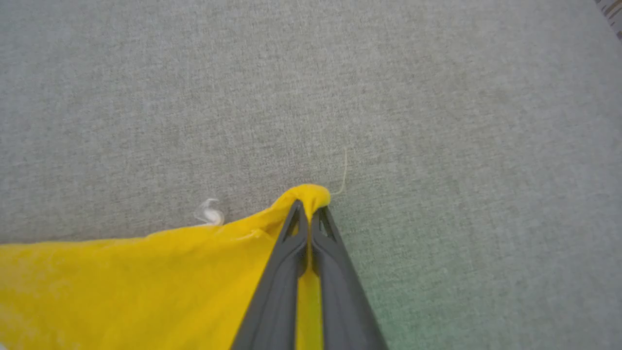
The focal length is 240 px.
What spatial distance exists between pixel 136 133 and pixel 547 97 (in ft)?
0.700

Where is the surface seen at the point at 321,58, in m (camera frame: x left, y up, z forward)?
(-0.007, 0.059, 0.123)

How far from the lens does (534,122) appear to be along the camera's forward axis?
0.392 ft

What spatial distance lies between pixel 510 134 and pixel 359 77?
0.267ft

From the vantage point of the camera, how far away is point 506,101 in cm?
12.1

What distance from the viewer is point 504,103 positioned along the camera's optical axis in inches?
4.77

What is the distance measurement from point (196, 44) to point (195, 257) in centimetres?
10.7

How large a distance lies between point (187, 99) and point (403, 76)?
10.9 centimetres

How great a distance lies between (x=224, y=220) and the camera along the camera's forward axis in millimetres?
104

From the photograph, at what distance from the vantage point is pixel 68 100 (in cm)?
11.7

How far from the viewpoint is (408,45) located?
0.417ft

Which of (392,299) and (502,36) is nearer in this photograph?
(392,299)

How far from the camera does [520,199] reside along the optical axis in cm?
11.0

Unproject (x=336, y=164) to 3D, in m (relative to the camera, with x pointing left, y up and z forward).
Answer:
(-0.013, 0.004, 0.110)

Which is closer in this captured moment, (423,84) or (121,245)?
(121,245)

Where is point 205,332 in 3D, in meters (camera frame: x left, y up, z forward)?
(0.040, -0.063, 0.092)

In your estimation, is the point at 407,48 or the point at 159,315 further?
the point at 407,48

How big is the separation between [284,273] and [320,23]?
127 millimetres

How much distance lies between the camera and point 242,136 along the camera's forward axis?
11.2 cm

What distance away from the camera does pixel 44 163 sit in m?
0.109

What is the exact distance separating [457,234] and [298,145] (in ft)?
0.270
